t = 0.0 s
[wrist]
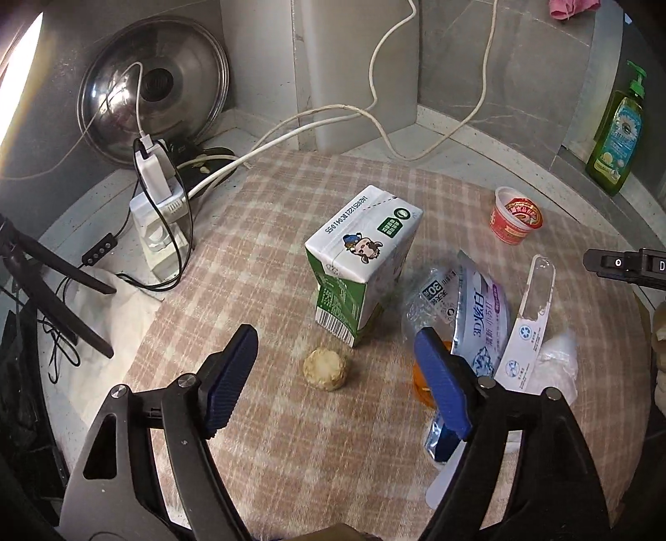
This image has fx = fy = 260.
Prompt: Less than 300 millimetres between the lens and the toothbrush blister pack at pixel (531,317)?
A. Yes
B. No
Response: A.

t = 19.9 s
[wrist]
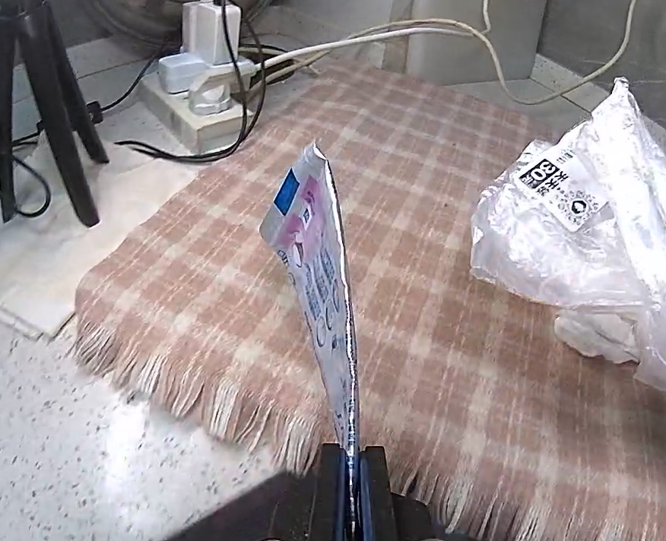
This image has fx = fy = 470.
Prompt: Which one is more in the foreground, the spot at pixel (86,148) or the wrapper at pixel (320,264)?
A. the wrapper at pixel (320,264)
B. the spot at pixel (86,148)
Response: A.

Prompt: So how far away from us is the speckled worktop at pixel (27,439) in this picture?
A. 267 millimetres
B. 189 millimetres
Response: B.

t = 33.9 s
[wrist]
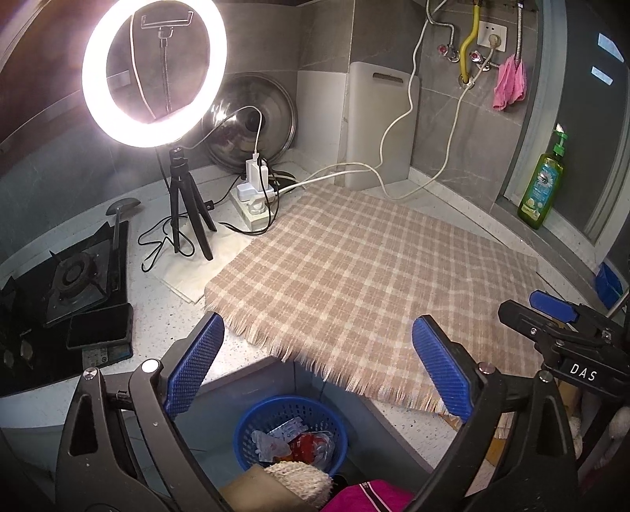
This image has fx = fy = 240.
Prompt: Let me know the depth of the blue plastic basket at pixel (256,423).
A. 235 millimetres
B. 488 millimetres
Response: B.

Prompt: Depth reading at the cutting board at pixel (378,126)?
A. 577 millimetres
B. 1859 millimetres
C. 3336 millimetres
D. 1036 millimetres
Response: A.

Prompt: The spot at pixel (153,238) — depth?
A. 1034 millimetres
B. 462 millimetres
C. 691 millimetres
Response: B.

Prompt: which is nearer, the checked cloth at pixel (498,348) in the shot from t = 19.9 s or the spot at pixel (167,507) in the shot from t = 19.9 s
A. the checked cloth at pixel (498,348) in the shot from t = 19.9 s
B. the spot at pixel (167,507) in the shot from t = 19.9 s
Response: B.

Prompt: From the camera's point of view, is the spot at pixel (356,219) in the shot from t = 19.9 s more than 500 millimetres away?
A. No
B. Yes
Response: A.

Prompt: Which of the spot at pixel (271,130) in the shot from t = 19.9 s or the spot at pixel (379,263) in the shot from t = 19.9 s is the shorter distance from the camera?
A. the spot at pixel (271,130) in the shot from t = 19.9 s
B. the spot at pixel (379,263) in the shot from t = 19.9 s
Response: B.

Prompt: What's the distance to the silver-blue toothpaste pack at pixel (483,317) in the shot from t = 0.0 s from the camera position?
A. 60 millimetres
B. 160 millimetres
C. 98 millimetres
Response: B.

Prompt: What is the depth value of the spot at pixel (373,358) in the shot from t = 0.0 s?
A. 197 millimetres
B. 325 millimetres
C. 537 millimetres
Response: A.

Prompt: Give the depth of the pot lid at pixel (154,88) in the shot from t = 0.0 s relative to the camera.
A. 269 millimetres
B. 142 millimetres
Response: A.

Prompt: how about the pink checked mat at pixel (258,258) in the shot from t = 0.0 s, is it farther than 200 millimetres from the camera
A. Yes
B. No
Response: A.

